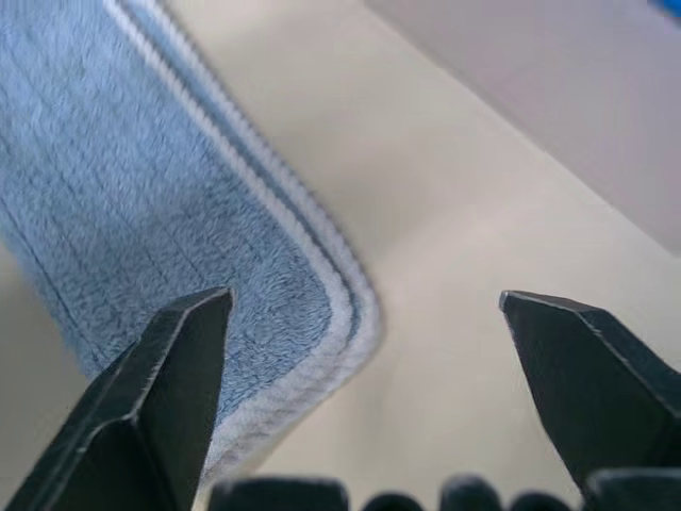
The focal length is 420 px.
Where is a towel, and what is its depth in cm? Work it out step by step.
Location: (145, 196)
Edges: (41, 296), (254, 129)
Size in the image = sqrt((254 - 41)**2 + (296 - 129)**2) = 271 px
True size ~ 11.2 cm
Distance = focal length * true size / size in the image = 420 * 11.2 / 271 = 17.4 cm
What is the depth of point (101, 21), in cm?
21.2
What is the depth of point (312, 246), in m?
0.176
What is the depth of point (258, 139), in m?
0.195
